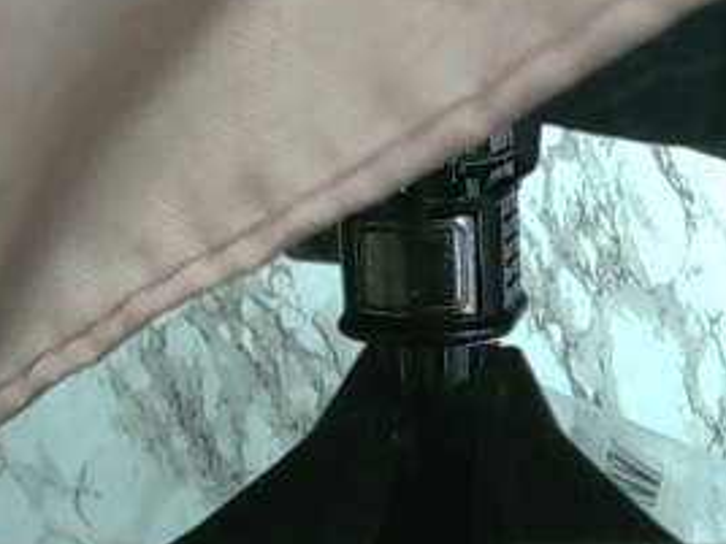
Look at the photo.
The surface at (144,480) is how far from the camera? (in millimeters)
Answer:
593 mm
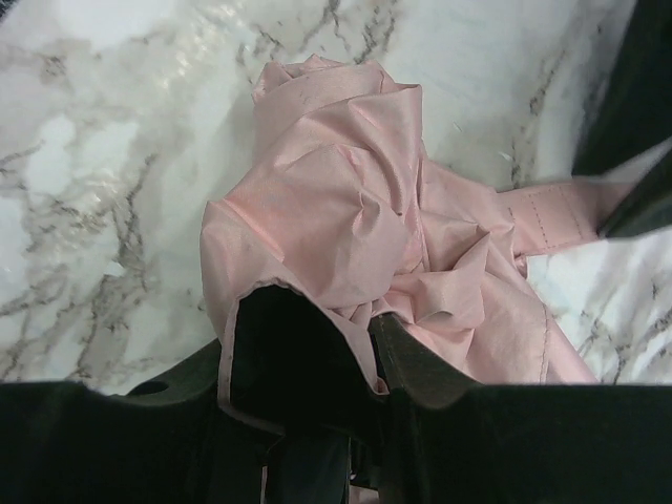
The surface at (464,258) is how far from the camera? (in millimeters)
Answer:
134 mm
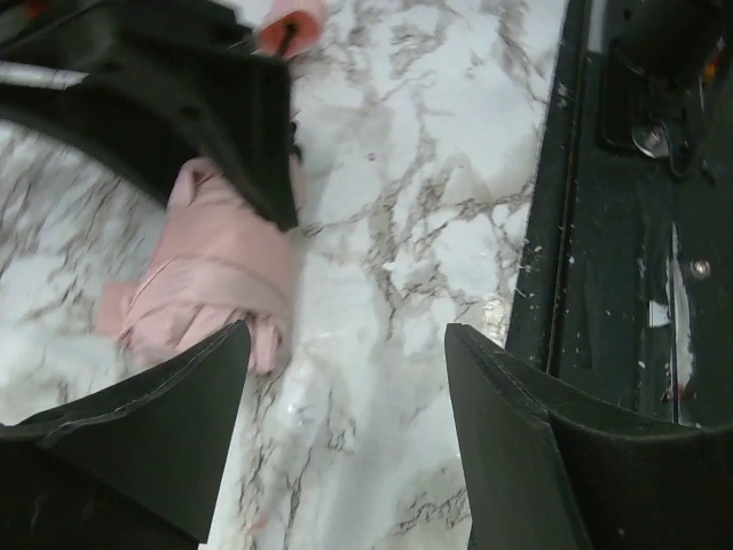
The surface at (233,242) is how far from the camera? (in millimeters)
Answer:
202 mm
